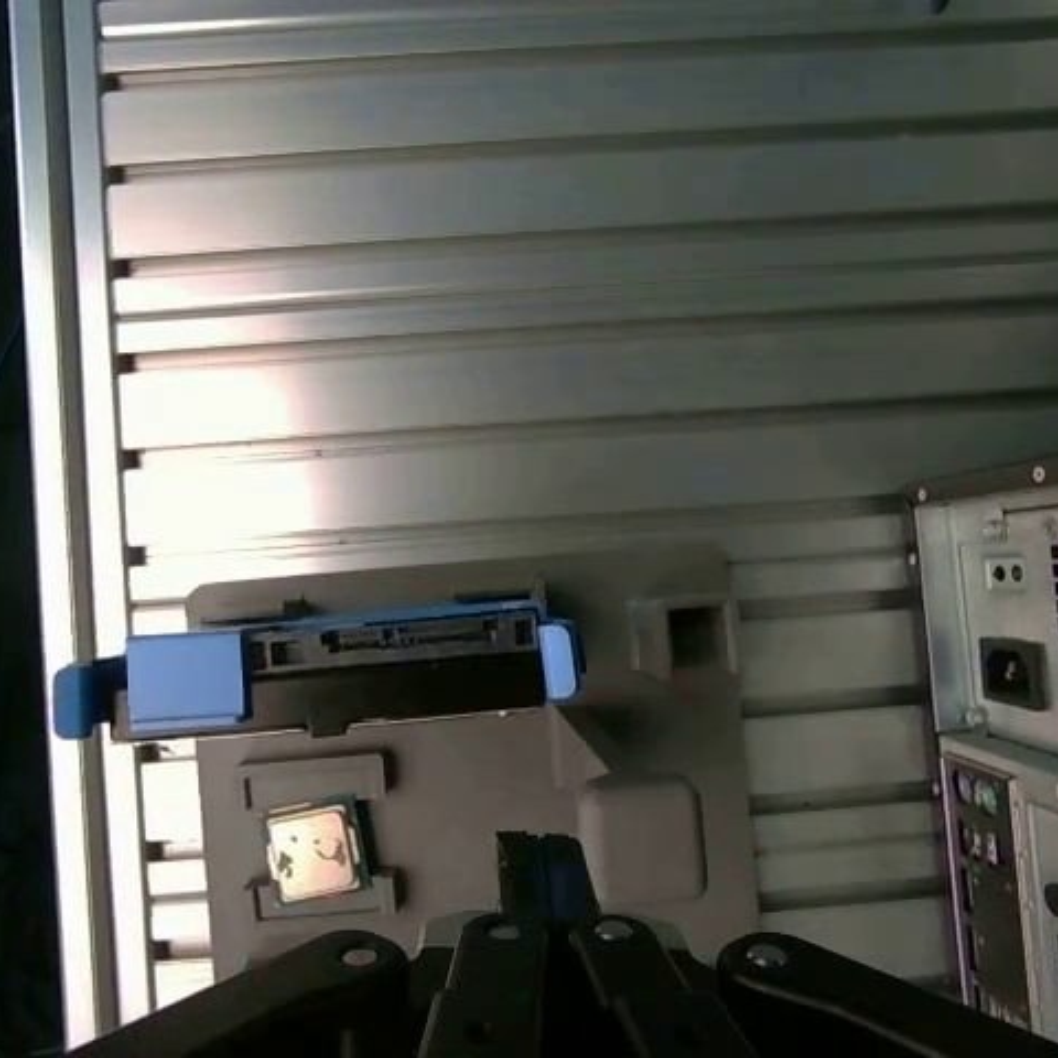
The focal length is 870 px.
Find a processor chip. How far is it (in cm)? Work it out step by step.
Pixel: (311, 838)
Opposite edges: (267, 857), (361, 845)
Span in the image = sqrt((361 - 267)^2 + (857 - 845)^2) = 95 px
True span ≈ 3.6 cm
Depth = focal length * true span / span in the image = 870 * 3.6 / 95 = 33.0 cm
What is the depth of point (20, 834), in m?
1.15
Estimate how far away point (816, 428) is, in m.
0.36
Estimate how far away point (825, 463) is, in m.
0.36
